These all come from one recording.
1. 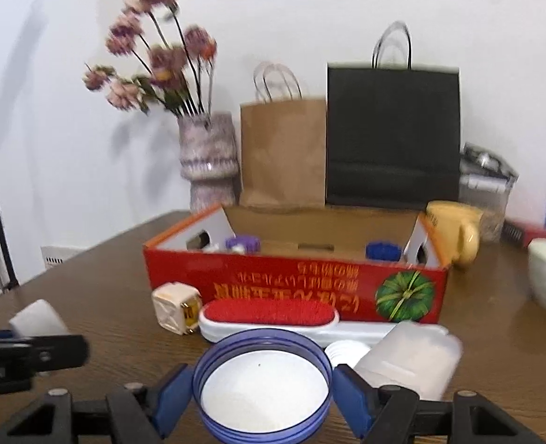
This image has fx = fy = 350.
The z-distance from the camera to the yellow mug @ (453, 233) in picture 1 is 47.9 cm.
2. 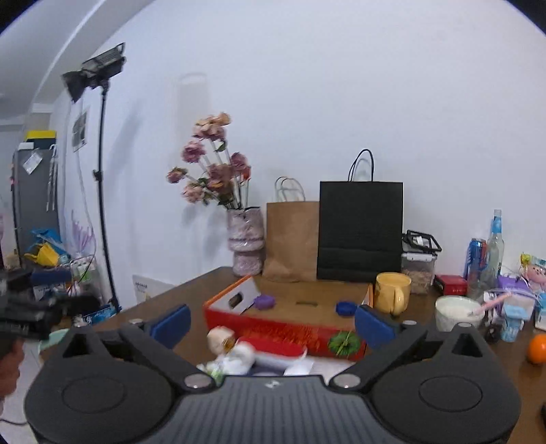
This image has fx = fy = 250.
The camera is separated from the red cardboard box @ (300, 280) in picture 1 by 33.5 cm.
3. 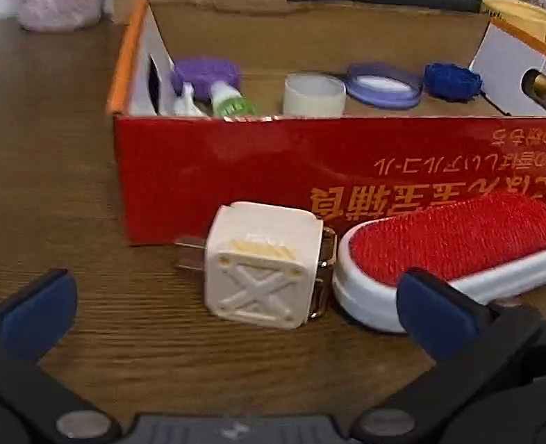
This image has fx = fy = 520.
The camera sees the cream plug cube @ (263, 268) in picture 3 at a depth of 19.3 cm.
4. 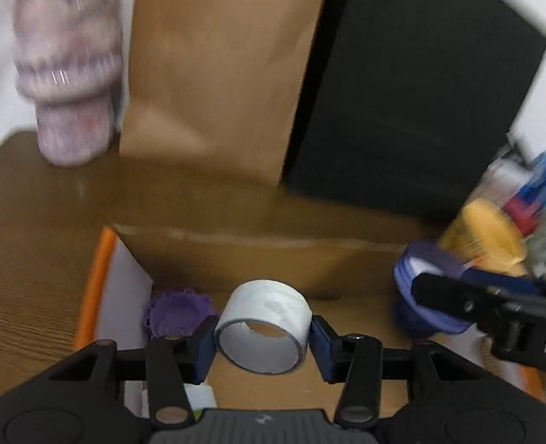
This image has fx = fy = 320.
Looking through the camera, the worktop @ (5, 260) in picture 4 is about 21.6 cm away.
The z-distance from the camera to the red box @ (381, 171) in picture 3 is 23.9 cm.
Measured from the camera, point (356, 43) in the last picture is 25.6 cm away.
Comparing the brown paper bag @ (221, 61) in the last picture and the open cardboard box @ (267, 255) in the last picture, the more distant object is the brown paper bag.
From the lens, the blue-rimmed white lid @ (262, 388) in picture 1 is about 13.5 cm away.
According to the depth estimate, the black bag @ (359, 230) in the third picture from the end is 69.7 cm from the camera.
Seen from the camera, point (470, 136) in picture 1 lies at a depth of 64.3 cm.
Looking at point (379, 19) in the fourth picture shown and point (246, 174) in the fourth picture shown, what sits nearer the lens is point (379, 19) in the fourth picture shown.
